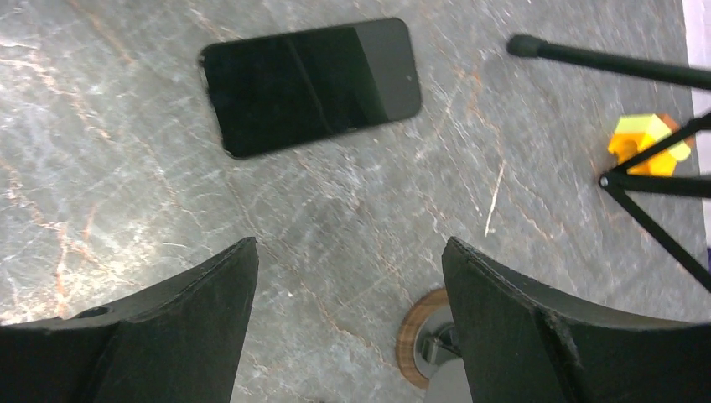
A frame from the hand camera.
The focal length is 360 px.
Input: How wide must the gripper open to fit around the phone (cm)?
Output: roughly 7.0cm
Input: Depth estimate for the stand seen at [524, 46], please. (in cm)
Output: roughly 29.3cm
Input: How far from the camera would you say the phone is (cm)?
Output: roughly 24.0cm
